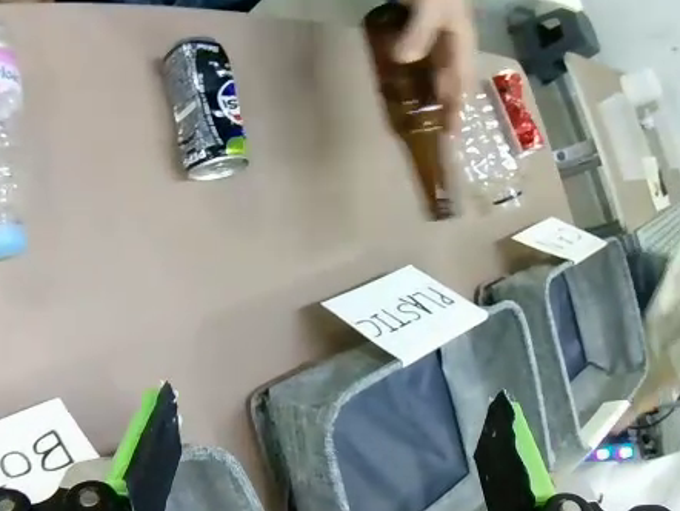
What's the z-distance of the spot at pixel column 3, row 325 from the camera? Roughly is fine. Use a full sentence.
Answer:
The spot at pixel column 3, row 325 sits 0.33 m from the camera.
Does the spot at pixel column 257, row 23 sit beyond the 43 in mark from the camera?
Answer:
no
